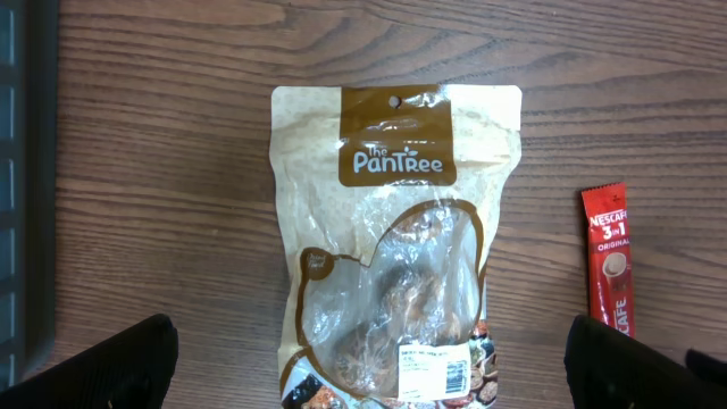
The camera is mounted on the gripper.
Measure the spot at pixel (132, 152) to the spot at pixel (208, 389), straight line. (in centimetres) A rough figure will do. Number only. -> 17
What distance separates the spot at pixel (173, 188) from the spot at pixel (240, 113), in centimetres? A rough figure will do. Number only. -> 7
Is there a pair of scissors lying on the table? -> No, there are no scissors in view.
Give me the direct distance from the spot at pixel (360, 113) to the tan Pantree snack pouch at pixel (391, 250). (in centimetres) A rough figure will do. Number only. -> 9
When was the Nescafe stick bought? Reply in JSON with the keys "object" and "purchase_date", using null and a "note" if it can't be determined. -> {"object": "Nescafe stick", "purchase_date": null, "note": "The photo can't show when it was bought."}
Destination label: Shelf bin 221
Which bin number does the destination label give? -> The label gives bin number 221.
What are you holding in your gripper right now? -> Nothing, the gripper is empty.
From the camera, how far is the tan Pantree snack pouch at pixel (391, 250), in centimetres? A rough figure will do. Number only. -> 23
